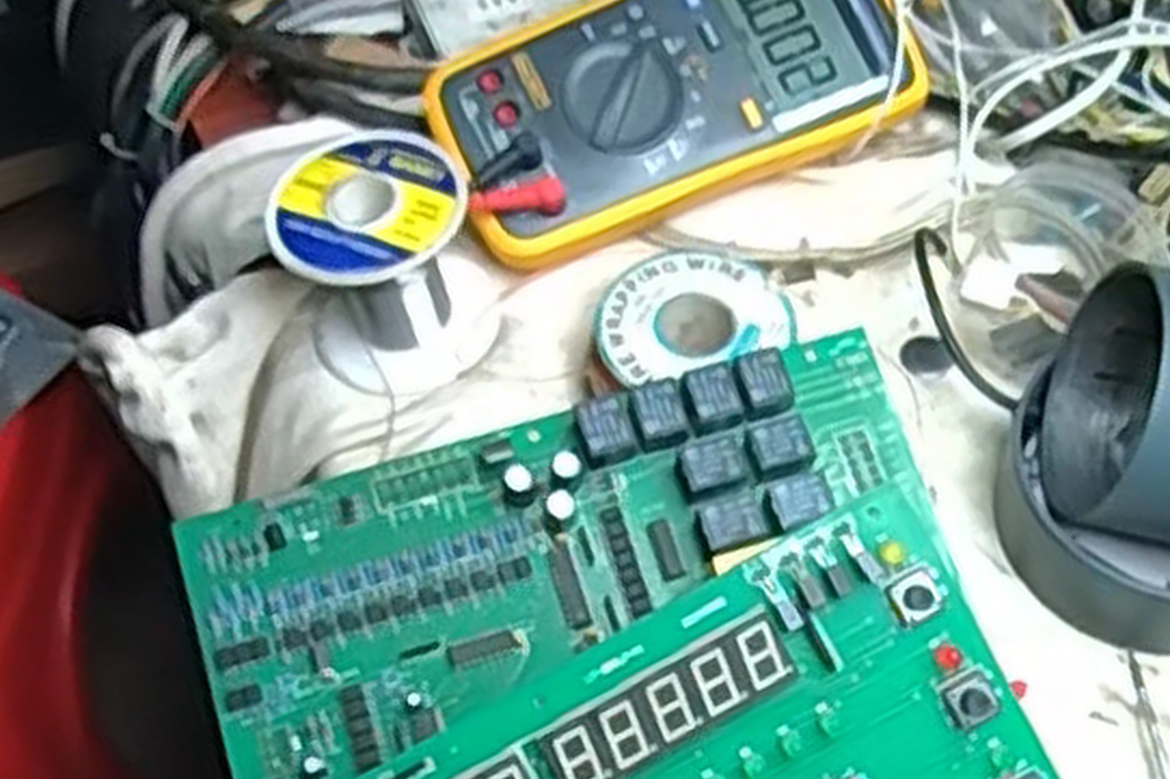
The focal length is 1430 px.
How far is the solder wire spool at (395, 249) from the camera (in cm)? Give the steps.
Opposite edges: (330, 141), (446, 385)
True span ~ 9.4 cm
Span in the image = sqrt((446 - 330)**2 + (385 - 141)**2) = 270 px
Distance from the camera = focal length * true span / span in the image = 1430 * 9.4 / 270 = 49.8 cm
